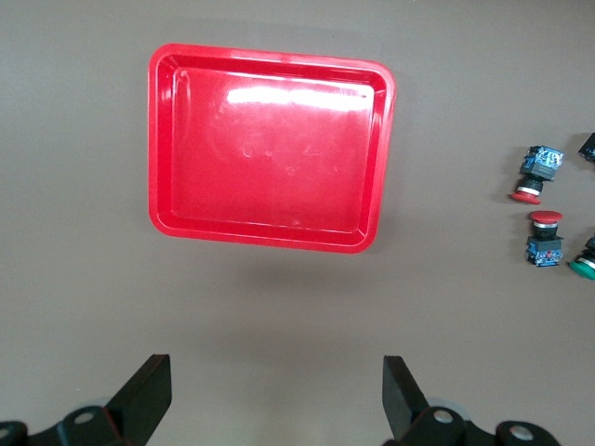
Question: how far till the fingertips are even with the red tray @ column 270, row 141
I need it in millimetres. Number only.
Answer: 370

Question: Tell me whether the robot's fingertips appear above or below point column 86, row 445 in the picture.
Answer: above

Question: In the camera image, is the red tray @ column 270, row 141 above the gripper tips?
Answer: yep

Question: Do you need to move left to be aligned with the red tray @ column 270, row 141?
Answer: yep

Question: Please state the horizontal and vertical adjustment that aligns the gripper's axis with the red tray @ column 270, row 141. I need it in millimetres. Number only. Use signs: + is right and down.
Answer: -34, -153

